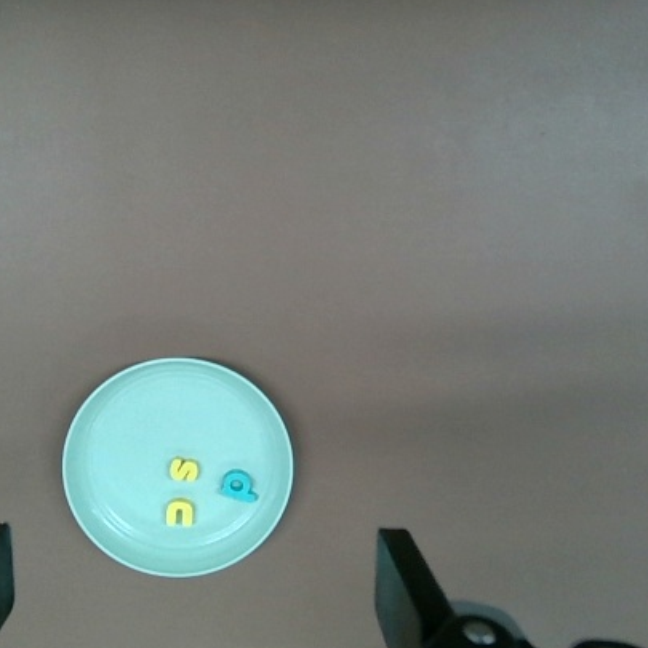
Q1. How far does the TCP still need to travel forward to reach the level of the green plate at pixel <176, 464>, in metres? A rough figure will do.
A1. ~0.38m

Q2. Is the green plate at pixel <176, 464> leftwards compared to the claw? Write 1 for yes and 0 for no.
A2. 1

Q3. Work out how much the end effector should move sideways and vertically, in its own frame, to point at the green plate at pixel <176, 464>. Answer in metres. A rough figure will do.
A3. left by 0.04m, down by 0.12m

